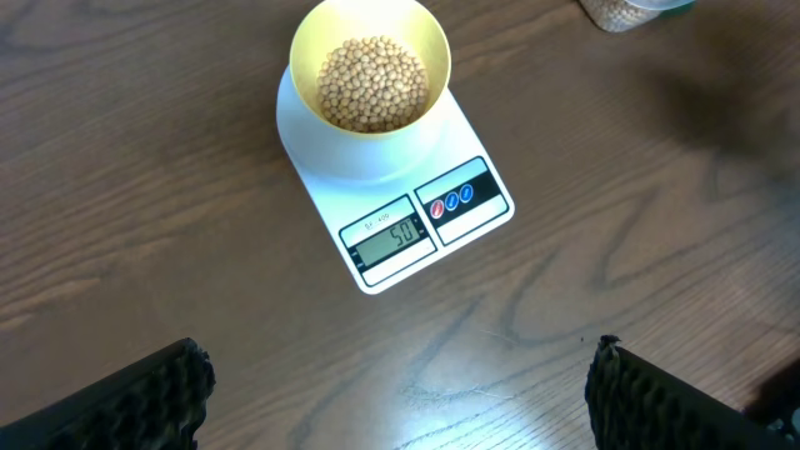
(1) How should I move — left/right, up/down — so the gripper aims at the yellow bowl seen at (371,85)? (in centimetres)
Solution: 2.5 centimetres left, then 3.0 centimetres up
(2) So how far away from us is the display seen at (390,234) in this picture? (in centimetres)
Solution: about 34.3 centimetres
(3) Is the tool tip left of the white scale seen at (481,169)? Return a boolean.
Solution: true
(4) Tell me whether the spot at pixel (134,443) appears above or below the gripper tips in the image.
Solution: below
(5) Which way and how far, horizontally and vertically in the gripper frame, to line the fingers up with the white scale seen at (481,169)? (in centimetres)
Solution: 6.8 centimetres right, then 3.9 centimetres down
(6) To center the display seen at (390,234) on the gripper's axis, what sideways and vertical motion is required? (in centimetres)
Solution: 1.1 centimetres left, then 8.5 centimetres down
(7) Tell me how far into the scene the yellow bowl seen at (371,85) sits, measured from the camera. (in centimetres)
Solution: about 32.7 centimetres
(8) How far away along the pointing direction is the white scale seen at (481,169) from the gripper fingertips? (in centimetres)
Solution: about 26.7 centimetres
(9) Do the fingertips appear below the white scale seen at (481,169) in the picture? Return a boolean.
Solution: true
